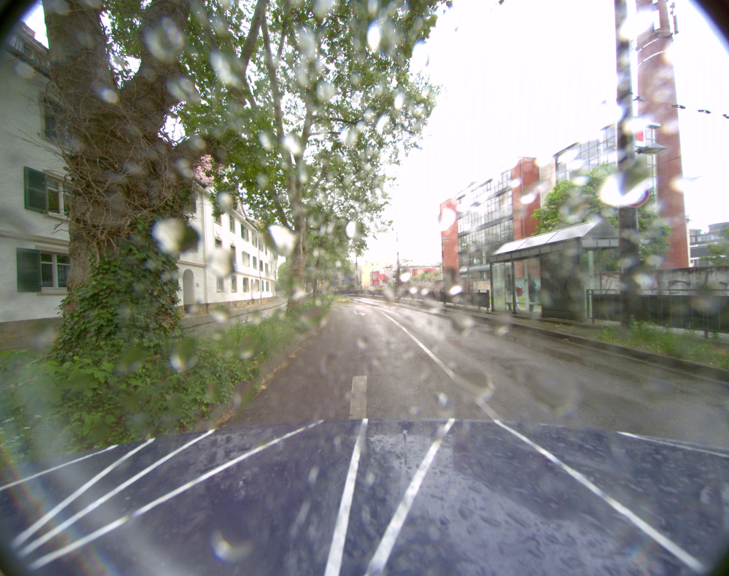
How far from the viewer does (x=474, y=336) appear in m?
8.30

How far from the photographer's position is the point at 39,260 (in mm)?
9394

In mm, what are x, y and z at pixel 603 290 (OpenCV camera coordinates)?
(7160, 7, 7722)

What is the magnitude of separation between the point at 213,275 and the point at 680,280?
28870 mm

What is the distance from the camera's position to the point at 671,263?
28.3 m

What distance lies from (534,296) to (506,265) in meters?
1.72

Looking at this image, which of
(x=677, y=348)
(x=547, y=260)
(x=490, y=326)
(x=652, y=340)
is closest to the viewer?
(x=677, y=348)

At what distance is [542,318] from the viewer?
907 centimetres

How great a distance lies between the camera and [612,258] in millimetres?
25060

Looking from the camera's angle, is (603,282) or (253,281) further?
(253,281)

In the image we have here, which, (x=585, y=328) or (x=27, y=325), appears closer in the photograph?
(x=585, y=328)

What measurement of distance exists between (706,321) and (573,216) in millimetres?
24265

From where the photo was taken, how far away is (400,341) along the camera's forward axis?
311 inches

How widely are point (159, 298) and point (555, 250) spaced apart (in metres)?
10.4

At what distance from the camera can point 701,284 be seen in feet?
37.7

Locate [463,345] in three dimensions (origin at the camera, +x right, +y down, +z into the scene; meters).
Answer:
(2.76, 1.53, 7.23)

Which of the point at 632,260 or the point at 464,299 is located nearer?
the point at 464,299

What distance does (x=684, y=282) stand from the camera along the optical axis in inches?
472

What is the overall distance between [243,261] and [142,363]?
92.5 feet

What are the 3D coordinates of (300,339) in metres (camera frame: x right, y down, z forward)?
(-2.04, 1.49, 7.95)

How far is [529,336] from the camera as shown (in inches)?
316

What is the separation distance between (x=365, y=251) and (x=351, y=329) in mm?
12867

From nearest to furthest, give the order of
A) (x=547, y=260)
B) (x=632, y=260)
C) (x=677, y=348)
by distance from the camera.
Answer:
1. (x=677, y=348)
2. (x=547, y=260)
3. (x=632, y=260)
